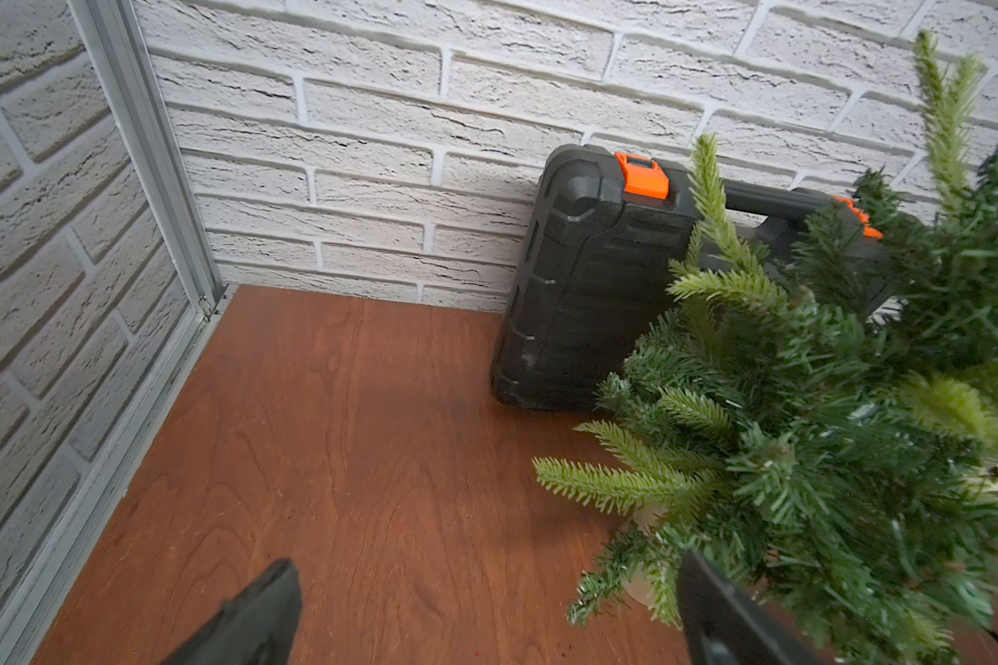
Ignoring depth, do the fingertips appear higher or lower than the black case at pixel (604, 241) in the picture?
lower

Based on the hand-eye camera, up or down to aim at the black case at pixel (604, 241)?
up

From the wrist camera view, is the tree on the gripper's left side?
no

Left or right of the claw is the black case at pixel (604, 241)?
right

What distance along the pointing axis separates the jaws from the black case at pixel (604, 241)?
10.2 in

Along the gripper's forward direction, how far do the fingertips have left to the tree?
4.5 in

